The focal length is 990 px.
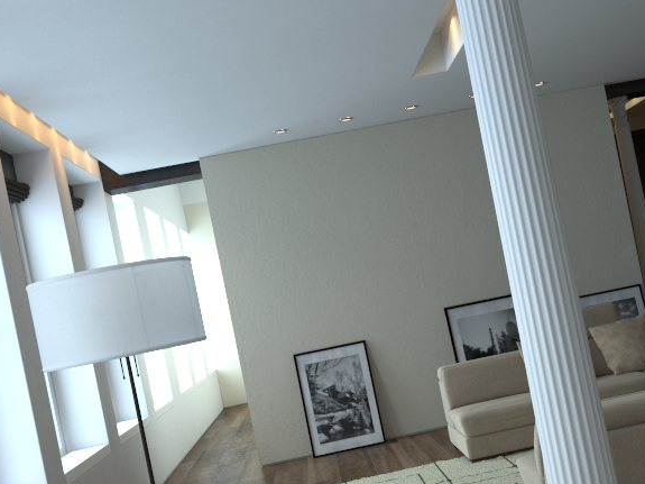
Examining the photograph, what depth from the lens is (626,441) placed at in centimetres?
438

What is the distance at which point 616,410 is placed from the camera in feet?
14.4

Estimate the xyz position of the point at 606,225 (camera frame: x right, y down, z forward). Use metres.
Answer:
(2.80, -0.17, 9.65)

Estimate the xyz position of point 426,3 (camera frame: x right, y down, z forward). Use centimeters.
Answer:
(61, -138, 583)

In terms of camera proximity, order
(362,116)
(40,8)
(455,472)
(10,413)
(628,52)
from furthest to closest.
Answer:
(362,116), (628,52), (455,472), (10,413), (40,8)

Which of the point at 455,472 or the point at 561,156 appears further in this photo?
the point at 561,156

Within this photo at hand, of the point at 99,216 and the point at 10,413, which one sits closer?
the point at 10,413

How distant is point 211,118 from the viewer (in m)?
7.92

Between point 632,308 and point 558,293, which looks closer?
point 558,293

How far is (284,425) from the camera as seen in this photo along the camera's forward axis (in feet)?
31.1

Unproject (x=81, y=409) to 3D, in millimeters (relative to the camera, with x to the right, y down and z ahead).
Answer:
(-1860, 1297, 7802)

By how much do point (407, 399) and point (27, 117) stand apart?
4.34m

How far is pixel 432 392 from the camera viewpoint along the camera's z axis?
9519mm

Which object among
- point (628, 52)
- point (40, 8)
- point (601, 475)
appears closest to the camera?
point (601, 475)

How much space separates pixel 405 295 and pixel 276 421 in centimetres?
172

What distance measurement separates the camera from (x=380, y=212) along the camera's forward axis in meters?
9.62

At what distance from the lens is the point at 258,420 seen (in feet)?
31.1

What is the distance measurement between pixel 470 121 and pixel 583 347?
737 cm

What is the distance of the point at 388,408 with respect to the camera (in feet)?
31.2

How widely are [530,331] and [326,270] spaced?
7065mm

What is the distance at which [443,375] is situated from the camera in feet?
26.2

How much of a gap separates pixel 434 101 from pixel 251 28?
360 centimetres

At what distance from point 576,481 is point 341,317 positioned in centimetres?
709
